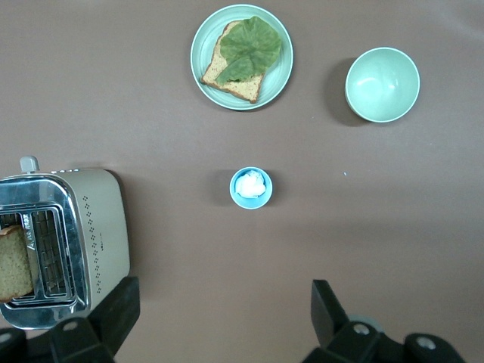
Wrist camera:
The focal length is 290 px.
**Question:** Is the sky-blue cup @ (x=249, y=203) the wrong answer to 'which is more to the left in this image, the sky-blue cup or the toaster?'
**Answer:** yes

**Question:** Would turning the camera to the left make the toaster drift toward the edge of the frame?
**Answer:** no

